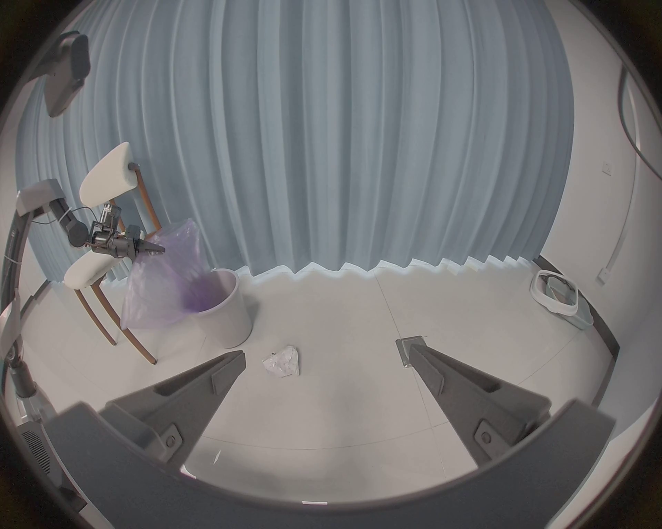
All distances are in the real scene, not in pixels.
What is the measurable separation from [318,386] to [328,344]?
0.158 metres

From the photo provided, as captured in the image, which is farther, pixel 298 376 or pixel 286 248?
pixel 286 248

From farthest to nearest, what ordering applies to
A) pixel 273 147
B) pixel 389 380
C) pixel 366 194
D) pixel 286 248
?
pixel 286 248, pixel 366 194, pixel 273 147, pixel 389 380

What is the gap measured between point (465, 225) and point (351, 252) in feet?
2.132

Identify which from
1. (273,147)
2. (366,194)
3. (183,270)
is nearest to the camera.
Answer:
(183,270)

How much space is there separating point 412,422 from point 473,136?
110.2 centimetres

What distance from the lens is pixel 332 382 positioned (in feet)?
1.663

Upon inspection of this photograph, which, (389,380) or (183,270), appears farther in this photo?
(389,380)

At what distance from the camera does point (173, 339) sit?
1.949ft

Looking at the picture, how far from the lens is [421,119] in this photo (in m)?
0.532

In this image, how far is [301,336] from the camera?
65.1cm

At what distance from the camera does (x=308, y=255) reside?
0.937 m

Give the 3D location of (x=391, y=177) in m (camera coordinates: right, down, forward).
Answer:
(0.264, -0.379, 0.696)

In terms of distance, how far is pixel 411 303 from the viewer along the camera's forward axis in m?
0.764

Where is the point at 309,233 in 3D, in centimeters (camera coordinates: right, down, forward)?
(-10.1, -16.1, 86.8)

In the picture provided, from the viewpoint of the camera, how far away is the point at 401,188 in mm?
727

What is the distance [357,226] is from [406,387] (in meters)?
0.684

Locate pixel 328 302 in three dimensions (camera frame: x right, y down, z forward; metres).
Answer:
(-0.008, 0.164, 0.795)

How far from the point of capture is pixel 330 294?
32.94 inches

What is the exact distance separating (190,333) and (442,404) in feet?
2.984

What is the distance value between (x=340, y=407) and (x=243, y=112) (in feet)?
3.502

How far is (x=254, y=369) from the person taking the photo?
0.537m

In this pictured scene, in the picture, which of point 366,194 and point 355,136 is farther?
point 366,194
